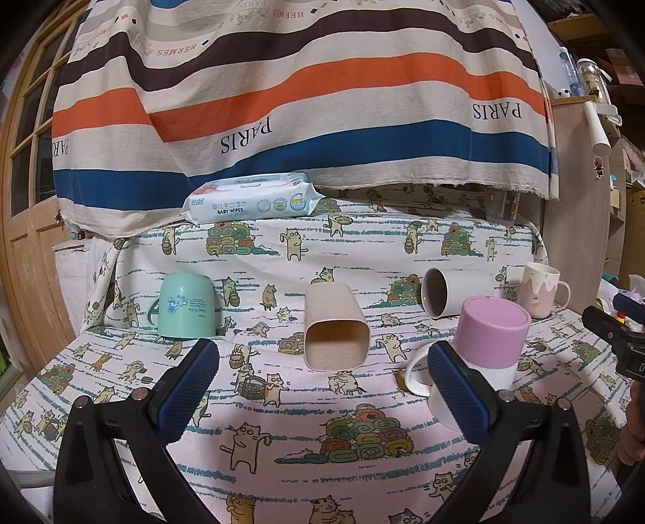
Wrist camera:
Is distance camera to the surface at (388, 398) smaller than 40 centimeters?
yes
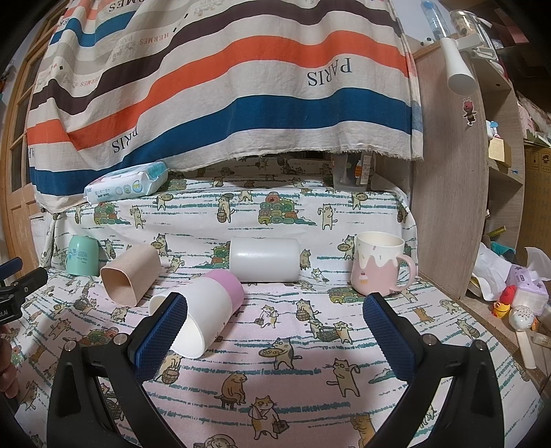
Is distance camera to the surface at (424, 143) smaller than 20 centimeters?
no
